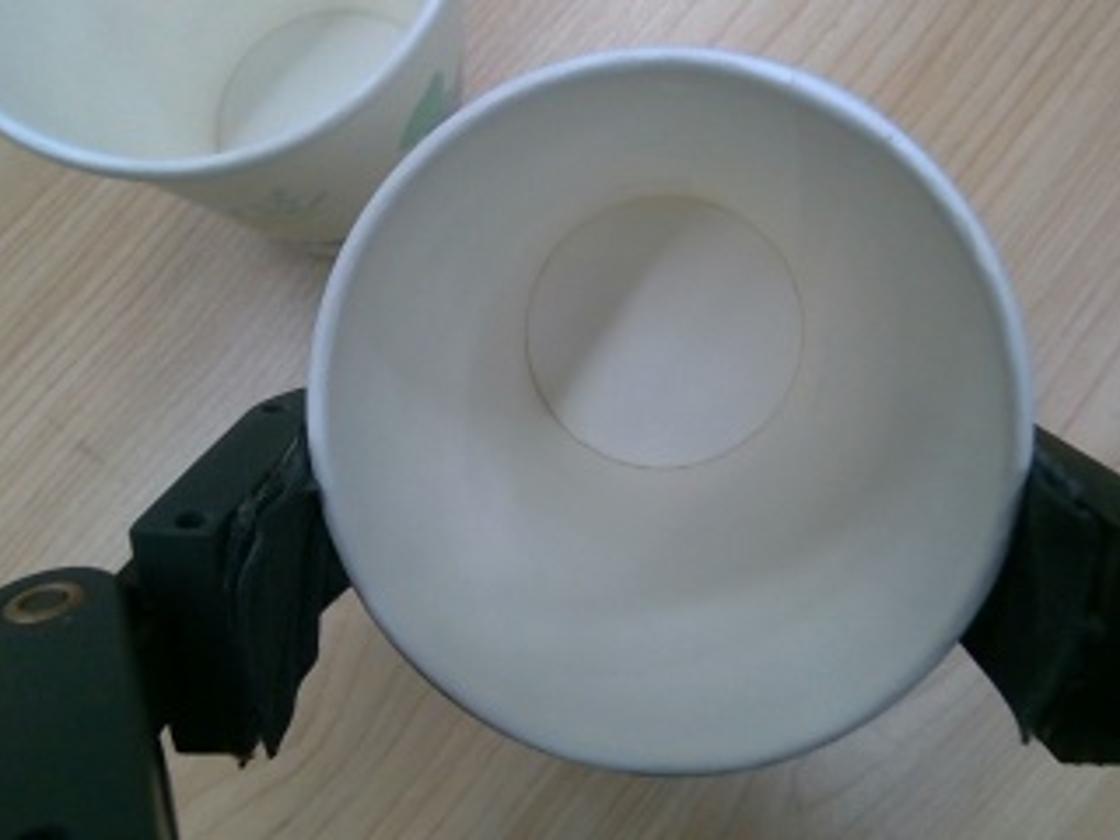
How wide do my fingers need to spread to hold the cup located at <666, 400>? -> approximately 7.4 cm
Depth reading at the cup located at <666, 400>? -> approximately 14.2 cm
